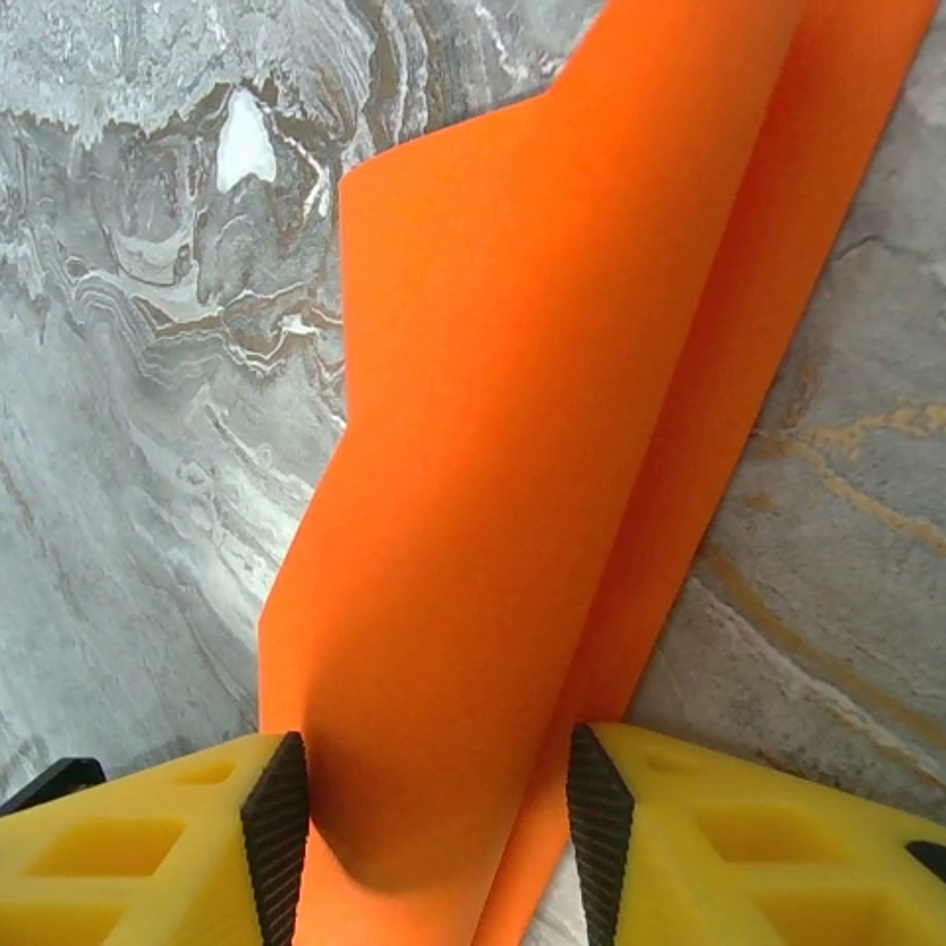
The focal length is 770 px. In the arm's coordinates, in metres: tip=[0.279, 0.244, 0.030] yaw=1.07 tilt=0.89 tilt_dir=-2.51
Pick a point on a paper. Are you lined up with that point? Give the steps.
Paper: pixel (546, 452)
Going straight down, the gripper lands at: (439, 765)
Gap right in the image: about 0.016 m
Gap up in the image: about 0.038 m
Image right, in the arm's axes = (cos(yaw), sin(yaw)) = (cos(1.07), sin(1.07)) = (0.480, 0.877)
Image up, in the arm's axes = (-sin(yaw), cos(yaw)) = (-0.877, 0.480)
Move = gap right * image right + gap up * image up = 0.016 * (0.480, 0.877) + 0.038 * (-0.877, 0.480) = (-0.026, 0.032) m
Target = tip + move = (0.279, 0.244) + (-0.026, 0.032) = (0.253, 0.276) m
Length of the move = sqrt((-0.026)^2 + 0.032^2) = 0.041 m
Lined up (within 0.02 m)? 0.041 >= 0.02, so no
